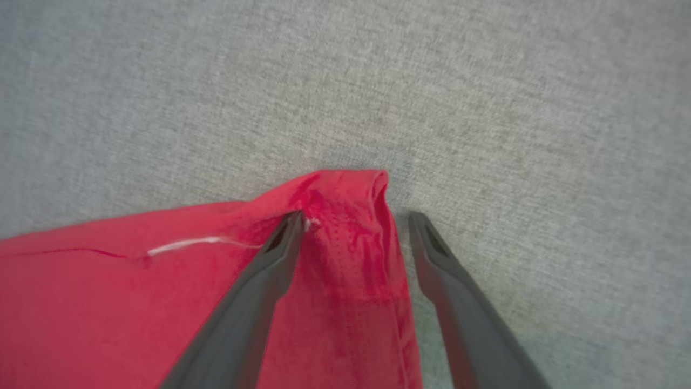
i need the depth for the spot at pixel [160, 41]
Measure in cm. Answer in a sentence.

The estimated depth of the spot at pixel [160, 41] from the camera is 9.7 cm.

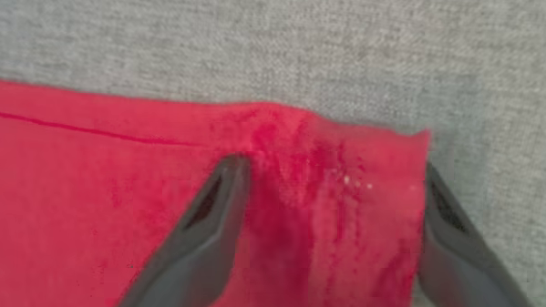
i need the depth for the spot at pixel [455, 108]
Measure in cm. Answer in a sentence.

The estimated depth of the spot at pixel [455, 108] from the camera is 8.7 cm.

